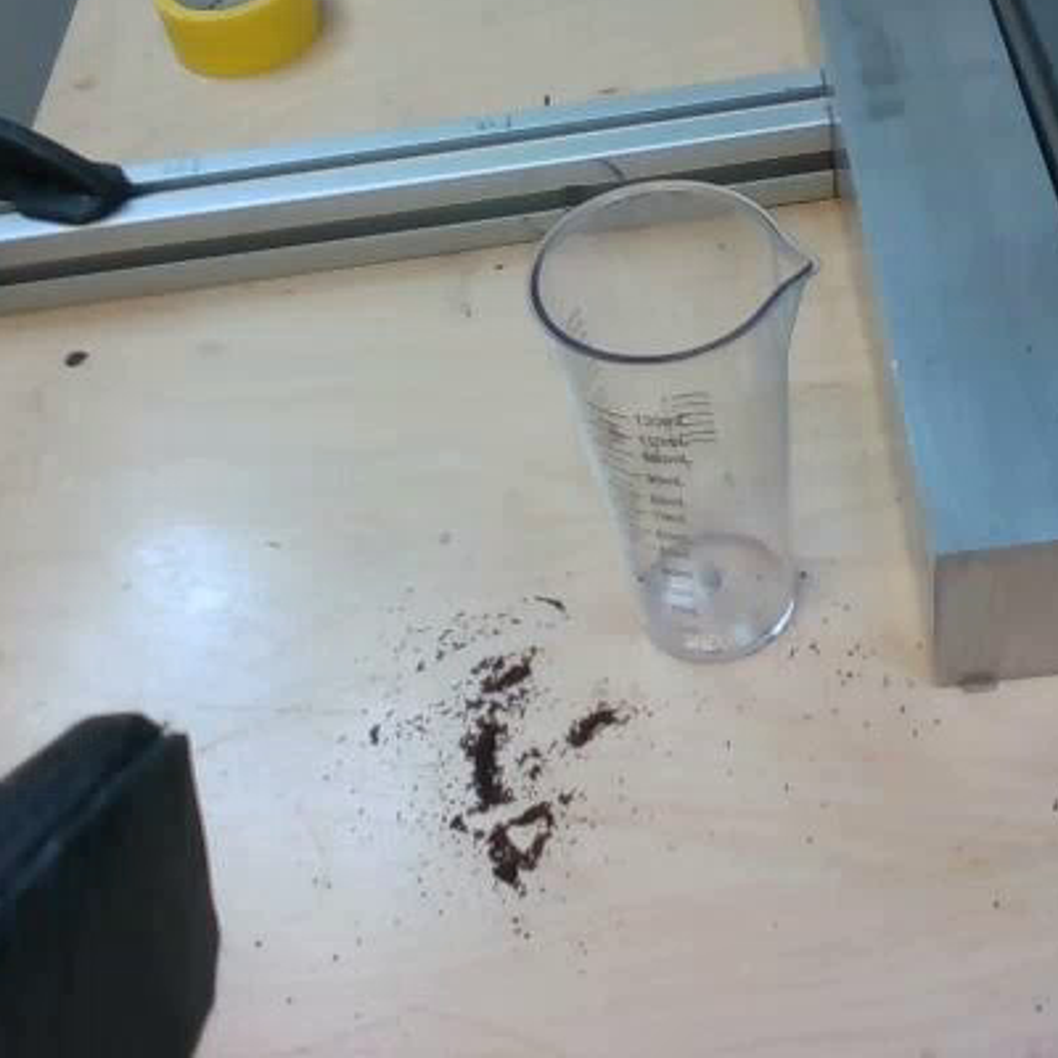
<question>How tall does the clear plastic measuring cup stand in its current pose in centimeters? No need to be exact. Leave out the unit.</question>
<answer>11</answer>
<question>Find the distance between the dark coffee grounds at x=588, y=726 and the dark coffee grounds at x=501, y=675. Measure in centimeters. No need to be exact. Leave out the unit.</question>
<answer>3</answer>
